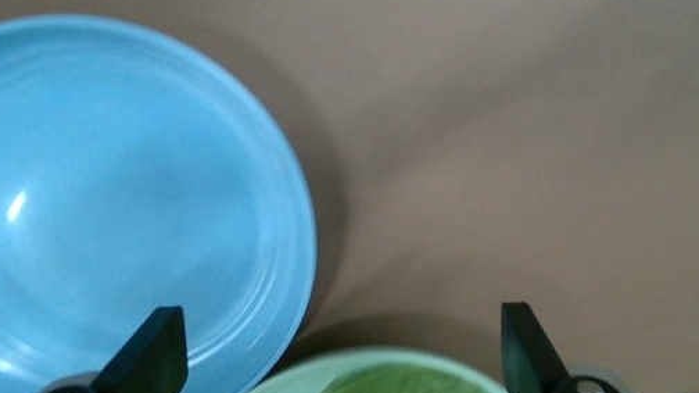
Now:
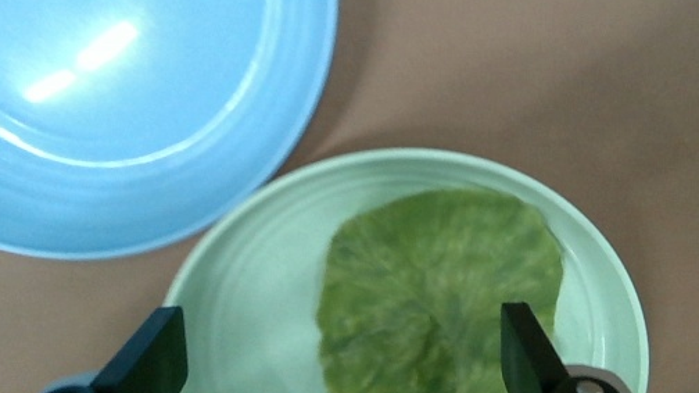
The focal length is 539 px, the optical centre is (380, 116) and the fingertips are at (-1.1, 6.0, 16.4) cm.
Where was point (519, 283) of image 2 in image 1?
out of view
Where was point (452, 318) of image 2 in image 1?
out of view
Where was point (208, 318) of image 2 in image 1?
out of view
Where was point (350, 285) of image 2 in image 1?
out of view
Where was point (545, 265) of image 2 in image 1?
out of view
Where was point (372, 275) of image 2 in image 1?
out of view
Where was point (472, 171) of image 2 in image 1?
[421, 361]
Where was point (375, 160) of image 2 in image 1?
[346, 361]
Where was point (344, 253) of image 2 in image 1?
out of view
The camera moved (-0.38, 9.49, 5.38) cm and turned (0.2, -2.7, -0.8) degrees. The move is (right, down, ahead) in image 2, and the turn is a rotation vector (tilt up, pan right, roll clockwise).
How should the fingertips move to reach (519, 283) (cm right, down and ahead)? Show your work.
Match in image 1: out of view, so can't triangulate
Depth by eye: about 21.1 cm
Right of the camera = (x - centre x) * depth / focal length = (519 - 380) * 21.1 / 539 = 5.4 cm
Down from the camera = (y - centre y) * depth / focal length = (283 - 116) * 21.1 / 539 = 6.5 cm
From the fingertips = (right, down, depth) - fingertips = (5.4, 6.5, 21.1) - (-1.1, 6.0, 16.4) = (6.5, 0.5, 4.7) cm
Between the fingers? no
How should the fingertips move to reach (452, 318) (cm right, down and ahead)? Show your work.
Match in image 1: out of view, so can't triangulate
Depth by eye: about 21.4 cm
Right of the camera = (x - centre x) * depth / focal length = (452 - 380) * 21.4 / 539 = 2.9 cm
Down from the camera = (y - centre y) * depth / focal length = (318 - 116) * 21.4 / 539 = 8.0 cm
From the fingertips = (right, down, depth) - fingertips = (2.9, 8.0, 21.4) - (-1.1, 6.0, 16.4) = (4.0, 2.0, 5.0) cm
Between the fingers? no
